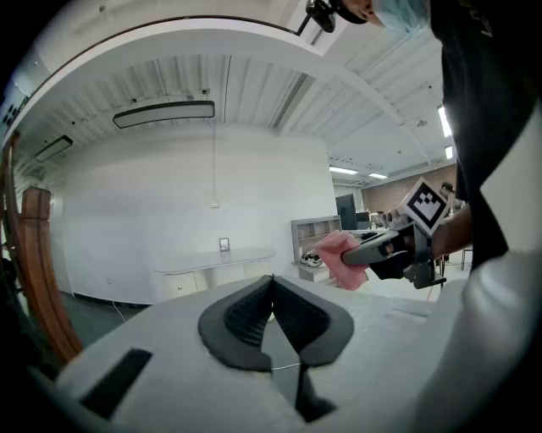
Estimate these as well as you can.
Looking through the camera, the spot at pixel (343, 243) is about 0.20 m away.
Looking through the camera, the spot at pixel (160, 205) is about 1.29 m away.
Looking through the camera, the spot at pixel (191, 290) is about 0.90 m away.
